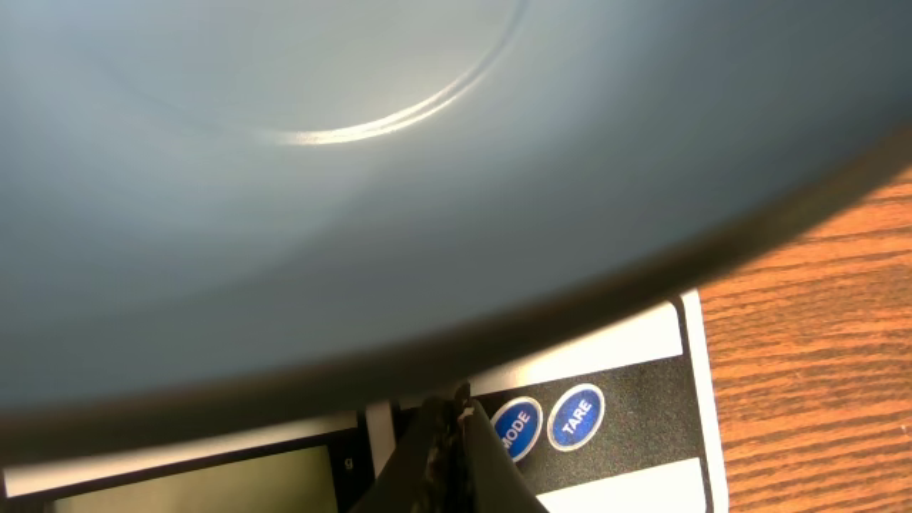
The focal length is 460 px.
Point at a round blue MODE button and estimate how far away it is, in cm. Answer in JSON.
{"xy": [516, 425], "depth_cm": 9.9}
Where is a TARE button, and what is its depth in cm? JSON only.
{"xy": [576, 415], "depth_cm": 10.1}
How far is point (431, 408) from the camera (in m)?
0.086
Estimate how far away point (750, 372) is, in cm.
12.7
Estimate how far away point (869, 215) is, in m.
0.140
